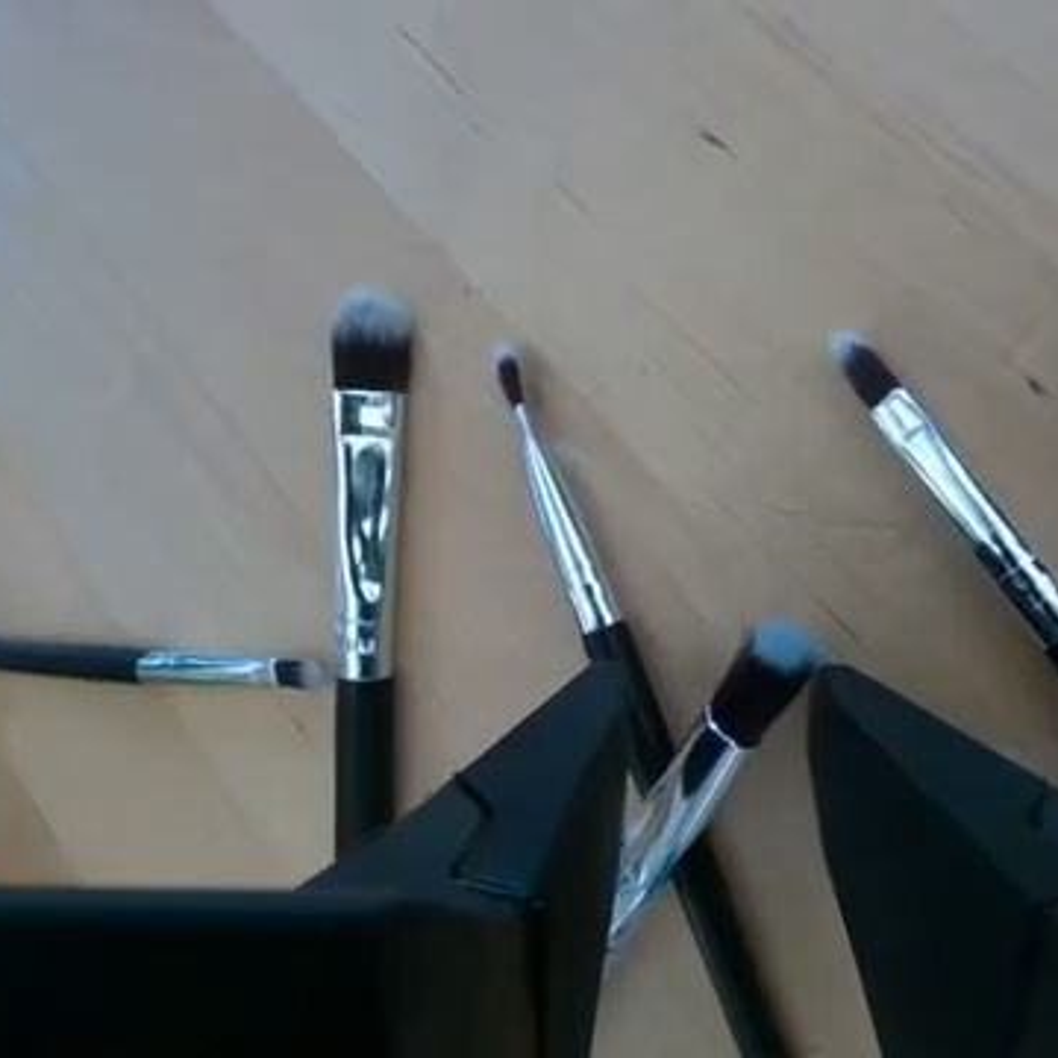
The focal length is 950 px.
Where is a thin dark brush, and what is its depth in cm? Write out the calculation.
Position in the image: (374, 327)
Opposite edges: (333, 337), (413, 342)
Span in pixels = sqrt((413 - 333)^2 + (342 - 337)^2) = 80 px
True span ≈ 1.1 cm
Depth = focal length * true span / span in pixels = 950 * 1.1 / 80 = 13.1 cm
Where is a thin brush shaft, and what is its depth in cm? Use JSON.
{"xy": [721, 968], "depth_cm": 11.3}
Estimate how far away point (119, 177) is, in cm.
15.8
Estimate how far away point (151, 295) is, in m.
0.156
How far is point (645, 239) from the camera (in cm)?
11.4
